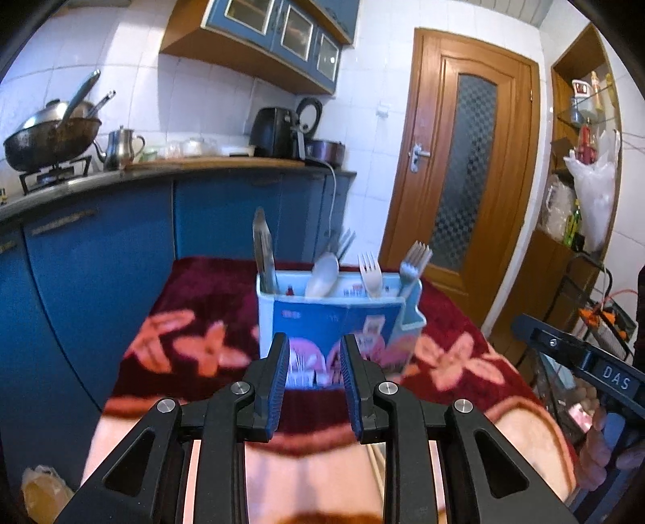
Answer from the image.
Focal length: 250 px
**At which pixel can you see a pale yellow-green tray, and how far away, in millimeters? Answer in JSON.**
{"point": null, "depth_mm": null}

**What's nearer the camera in this picture, the light blue utensil holder or pixel column 414, row 74? Answer in JSON.**
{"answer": "light blue utensil holder"}

**Find the counter. Give the pixel, then the depth in millimeters. Answer in JSON.**
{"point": [225, 163], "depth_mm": 589}

**How far is the white spoon from me, looking through this camera, in millimeters? Roughly is fine. Answer in JSON.**
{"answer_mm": 265}

